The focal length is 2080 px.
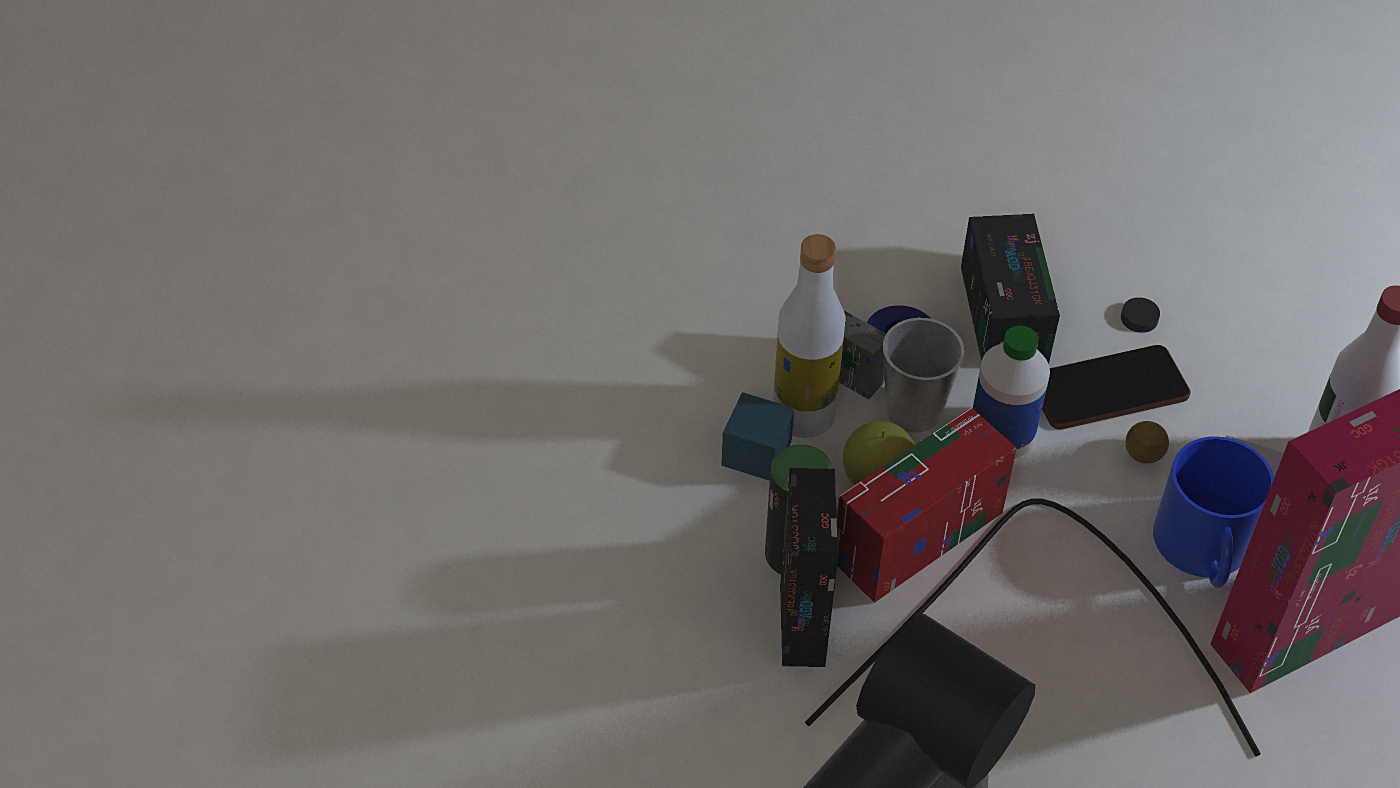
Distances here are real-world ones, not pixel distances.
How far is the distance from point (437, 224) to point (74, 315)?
36.8 centimetres

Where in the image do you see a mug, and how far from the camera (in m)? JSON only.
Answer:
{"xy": [1216, 489], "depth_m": 1.901}

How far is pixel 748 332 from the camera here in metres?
2.038

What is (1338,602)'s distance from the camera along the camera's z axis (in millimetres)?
1736

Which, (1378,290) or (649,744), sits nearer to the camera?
(649,744)

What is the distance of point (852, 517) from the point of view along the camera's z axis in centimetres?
179.2

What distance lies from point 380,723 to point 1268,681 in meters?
0.761

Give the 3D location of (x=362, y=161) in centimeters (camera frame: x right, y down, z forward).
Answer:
(-35.3, -24.3, 217.9)

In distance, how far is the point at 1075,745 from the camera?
5.758 ft

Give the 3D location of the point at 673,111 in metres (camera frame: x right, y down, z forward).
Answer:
(-0.028, -0.303, 2.233)

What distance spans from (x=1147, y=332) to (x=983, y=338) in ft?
0.568

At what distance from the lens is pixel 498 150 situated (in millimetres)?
2192

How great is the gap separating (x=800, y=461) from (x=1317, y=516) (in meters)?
0.428

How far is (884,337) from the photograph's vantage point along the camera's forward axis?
194.8cm

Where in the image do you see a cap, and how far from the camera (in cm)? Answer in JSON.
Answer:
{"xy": [1140, 315], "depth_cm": 204.5}

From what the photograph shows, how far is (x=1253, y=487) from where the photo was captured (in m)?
1.861

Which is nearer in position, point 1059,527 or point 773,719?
point 773,719

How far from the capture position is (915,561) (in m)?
1.842

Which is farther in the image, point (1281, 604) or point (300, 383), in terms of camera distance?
point (300, 383)
